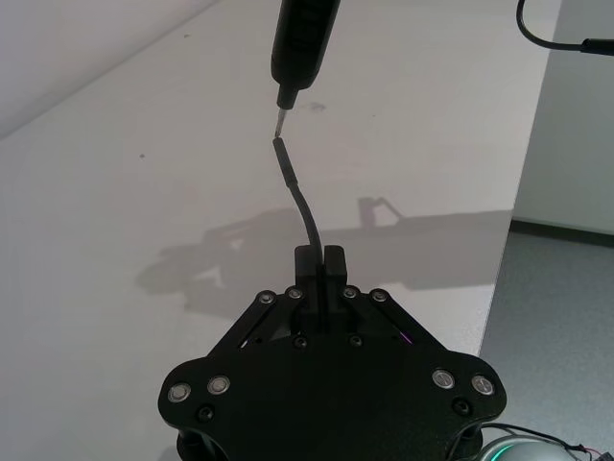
Question: how far away is the point at (499, 161) from the camera in this shot
In metres, please.
Answer: 0.332 metres.

Question: how far is it the point at (164, 21) to the point at (313, 381)
In metres, please.
Answer: 0.638 metres.

Question: Compare the depth of the point at (59, 362) and the point at (313, 381). Which is farther?
Answer: The point at (59, 362).

Question: How far does the point at (341, 92) lie from the point of view of this shot? In metres, please.
Answer: 0.422 metres.

Question: From the camera, how far is the point at (169, 121)? In metres, please.
Answer: 0.413 metres.

